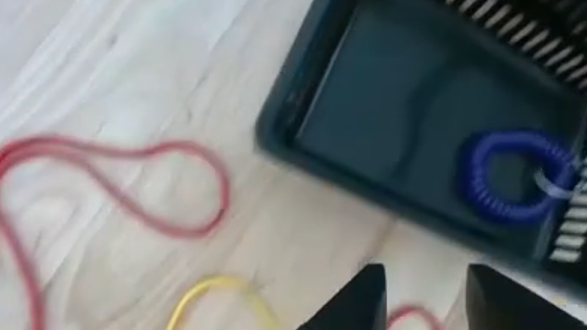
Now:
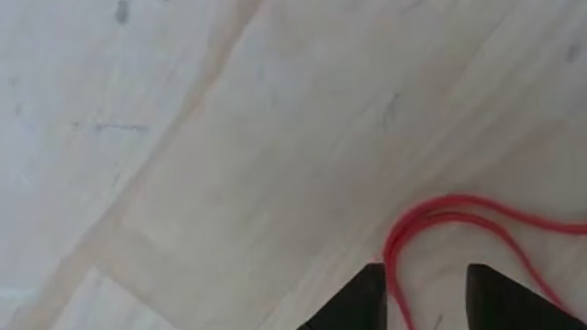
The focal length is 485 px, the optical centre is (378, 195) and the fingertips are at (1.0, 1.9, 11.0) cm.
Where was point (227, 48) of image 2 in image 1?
out of view
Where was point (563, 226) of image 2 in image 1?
[128, 153]
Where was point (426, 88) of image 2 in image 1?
[2, 63]
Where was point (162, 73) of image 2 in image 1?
out of view
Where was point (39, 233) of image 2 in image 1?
out of view
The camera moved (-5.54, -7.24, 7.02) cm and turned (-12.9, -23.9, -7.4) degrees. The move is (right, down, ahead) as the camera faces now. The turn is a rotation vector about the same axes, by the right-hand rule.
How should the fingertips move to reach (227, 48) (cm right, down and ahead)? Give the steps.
Same point in image 1: out of view, so can't triangulate
Depth ≈ 11.9 cm
Right of the camera = (x − centre x) × depth ÷ focal length = (227 − 378) × 11.9 ÷ 485 = -3.7 cm
Down from the camera = (y − centre y) × depth ÷ focal length = (48 − 195) × 11.9 ÷ 485 = -3.6 cm
Offset = (right, down, depth) − fingertips = (-3.7, -3.6, 11.9) − (1.0, 1.9, 11.0) = (-4.7, -5.5, 0.9) cm
Between the fingers? no
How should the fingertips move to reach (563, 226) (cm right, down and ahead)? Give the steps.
Same point in image 1: (128, 153)
Lens distortion: small
Corrected for the turn = (128, 153) rotated by (12.9, 23.9, 7.4) degrees = (357, 31)
Shift in x = 357 − 563 = -206 px
Pixels from centre = 357 − 378 = -21 px
Depth = (focal length × move right − pixels from centre × move ahead) ÷ shift = (485 × (-5.54) − (-21) × 7.02) ÷ (-206) = (-2686.9 − (-147.42)) ÷ (-206) = -2539.48 ÷ (-206) = 12.3 cm
Right of the camera = (x − centre x) × depth ÷ focal length = (563 − 378) × 12.3 ÷ 485 = 4.7 cm
Down from the camera = (y − centre y) × depth ÷ focal length = (226 − 195) × 12.3 ÷ 485 = 0.8 cm
Offset = (right, down, depth) − fingertips = (4.7, 0.8, 12.3) − (1.0, 1.9, 11.0) = (3.7, -1.1, 1.3) cm
Between the fingers? no
